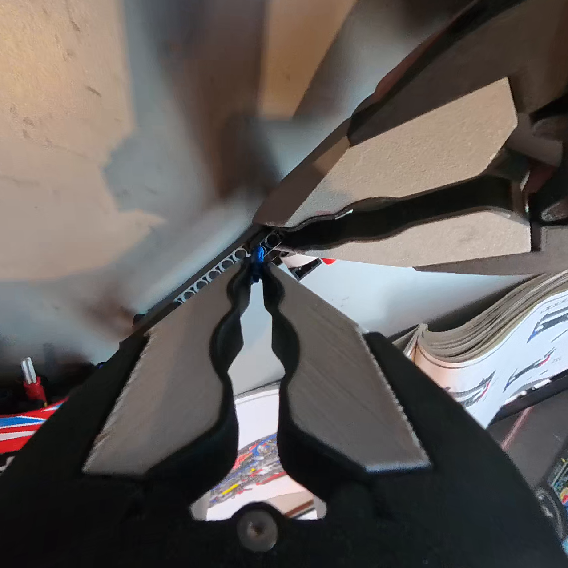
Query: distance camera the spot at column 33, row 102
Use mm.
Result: roughly 122 millimeters
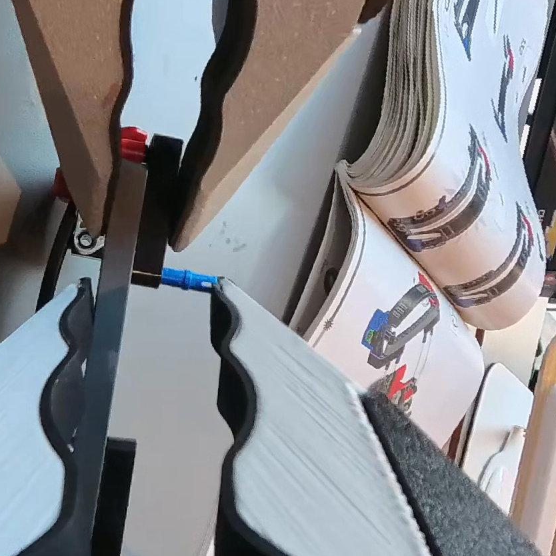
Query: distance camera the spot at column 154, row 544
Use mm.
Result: roughly 204 millimeters
